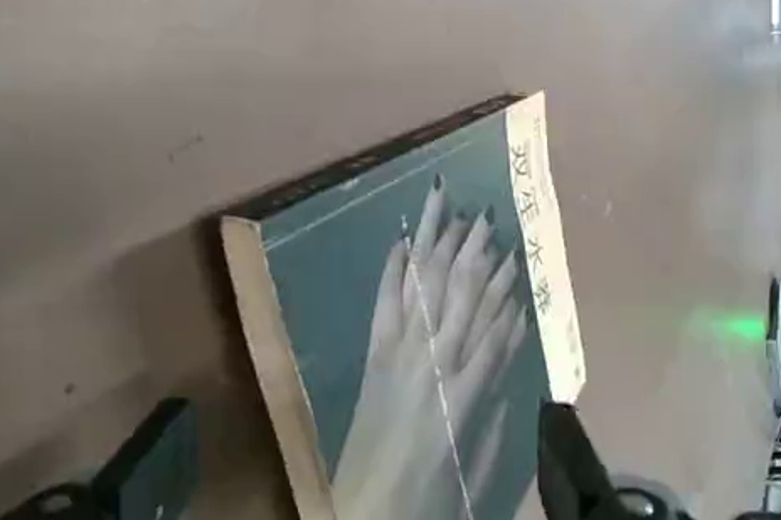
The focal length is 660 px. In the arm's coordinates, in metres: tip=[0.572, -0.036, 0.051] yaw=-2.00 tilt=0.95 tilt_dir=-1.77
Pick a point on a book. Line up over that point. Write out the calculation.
Book: at (399, 275)
Spot straight below the gripper: (307, 403)
Gap right in the picture ≈ 0.046 m
Gap up in the picture ≈ 0.031 m
Picture right, in the arm's axes = (cos(yaw), sin(yaw)) = (cos(-2.00), sin(-2.00)) = (-0.416, -0.909)
Picture up, in the arm's axes = (-sin(yaw), cos(yaw)) = (0.909, -0.416)
Move = gap right × picture right + gap up × picture up = 0.046 × (-0.416, -0.909) + 0.031 × (0.909, -0.416) = (0.009, -0.055) m
Target = tip + move = (0.572, -0.036) + (0.009, -0.055) = (0.581, -0.091) m
Distance to move = √(0.009² + (-0.055)²) = 0.056 m
Lined up before the move (within 0.02 m)? 0.056 ≥ 0.02, so no
